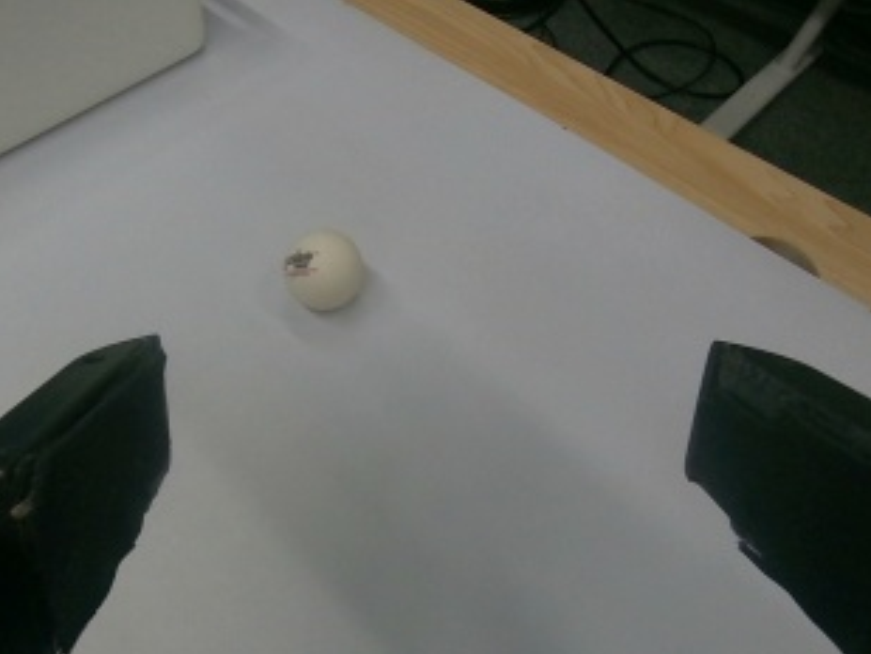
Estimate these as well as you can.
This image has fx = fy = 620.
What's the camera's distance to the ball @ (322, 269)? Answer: About 28.7 cm
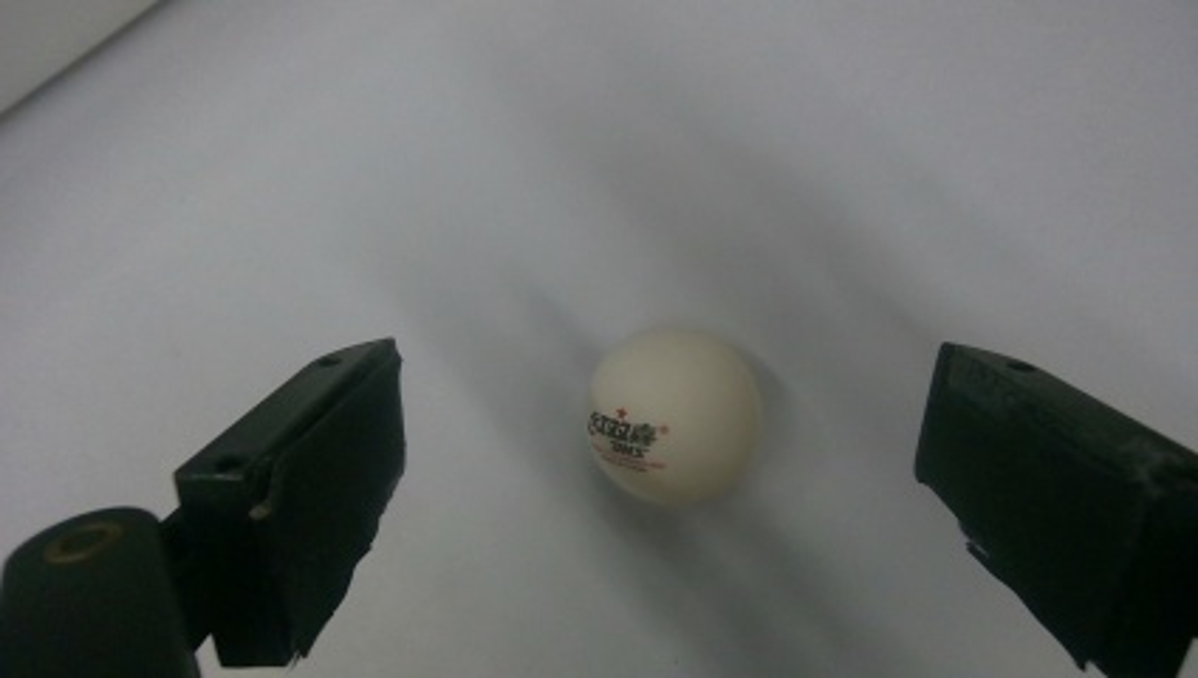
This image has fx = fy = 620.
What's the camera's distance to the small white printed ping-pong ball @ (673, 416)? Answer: About 12.2 cm
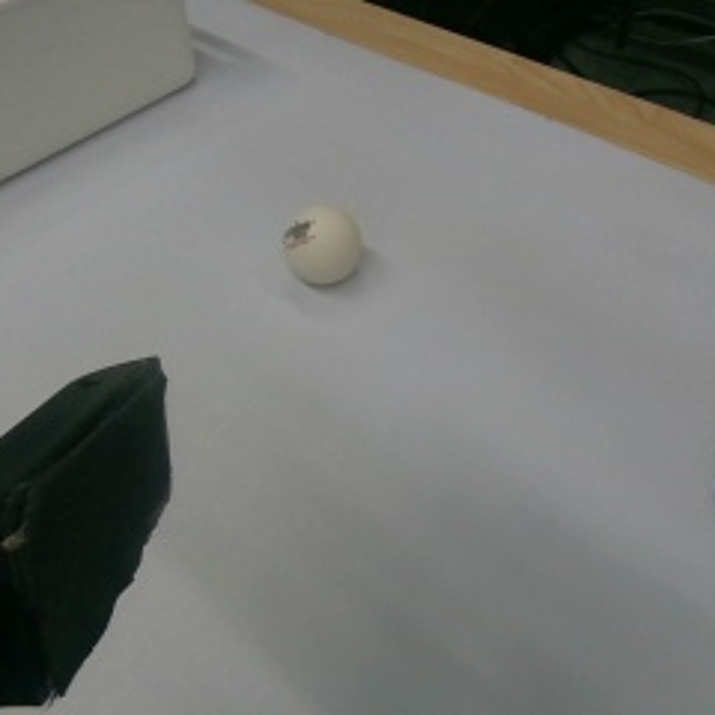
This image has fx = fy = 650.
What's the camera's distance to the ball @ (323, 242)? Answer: About 31.1 cm
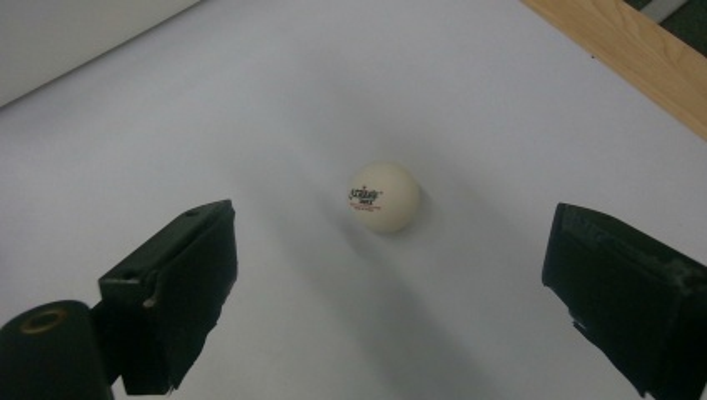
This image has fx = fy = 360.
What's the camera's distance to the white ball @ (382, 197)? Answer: About 18.4 cm
